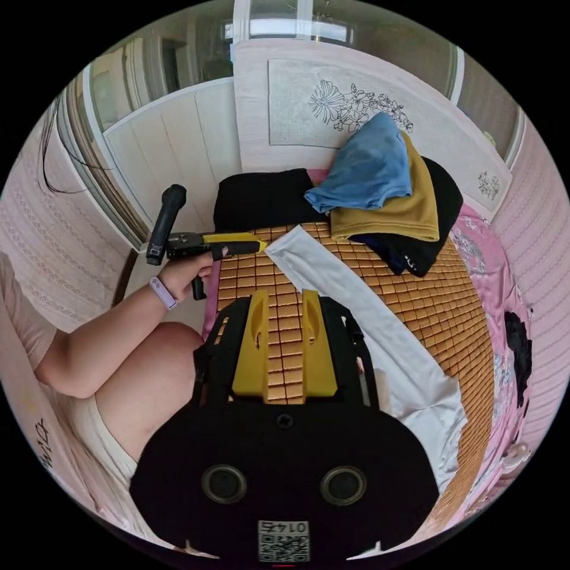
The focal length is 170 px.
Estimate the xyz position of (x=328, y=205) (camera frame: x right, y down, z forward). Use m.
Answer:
(0.109, -0.222, 0.395)

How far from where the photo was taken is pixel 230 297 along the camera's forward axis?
13.93 inches

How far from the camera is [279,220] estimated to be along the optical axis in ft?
1.410

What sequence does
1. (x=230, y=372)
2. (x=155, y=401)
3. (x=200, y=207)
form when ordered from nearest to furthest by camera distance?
(x=230, y=372)
(x=155, y=401)
(x=200, y=207)

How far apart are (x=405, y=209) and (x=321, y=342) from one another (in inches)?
14.25

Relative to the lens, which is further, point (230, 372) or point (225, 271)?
point (225, 271)

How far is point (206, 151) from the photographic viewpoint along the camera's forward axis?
512 millimetres

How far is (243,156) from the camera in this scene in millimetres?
478

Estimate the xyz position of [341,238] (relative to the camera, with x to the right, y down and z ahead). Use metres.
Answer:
(0.144, -0.134, 0.408)

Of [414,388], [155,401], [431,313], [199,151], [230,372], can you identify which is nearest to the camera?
[230,372]

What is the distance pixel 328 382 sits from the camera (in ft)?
0.199

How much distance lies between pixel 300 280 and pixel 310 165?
48.9cm

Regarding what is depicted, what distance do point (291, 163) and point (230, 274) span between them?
0.485 m

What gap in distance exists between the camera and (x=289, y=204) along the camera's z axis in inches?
17.33

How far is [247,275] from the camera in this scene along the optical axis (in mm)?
375

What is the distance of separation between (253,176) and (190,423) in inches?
24.77

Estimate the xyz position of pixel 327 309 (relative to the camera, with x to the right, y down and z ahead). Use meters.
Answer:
(0.024, 0.011, 0.096)

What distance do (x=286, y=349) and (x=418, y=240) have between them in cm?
37.4

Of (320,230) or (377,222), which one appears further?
(320,230)

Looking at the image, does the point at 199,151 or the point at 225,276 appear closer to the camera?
the point at 225,276

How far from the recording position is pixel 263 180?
1.568 feet

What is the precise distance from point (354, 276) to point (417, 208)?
0.215m

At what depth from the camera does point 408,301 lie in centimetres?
36.1
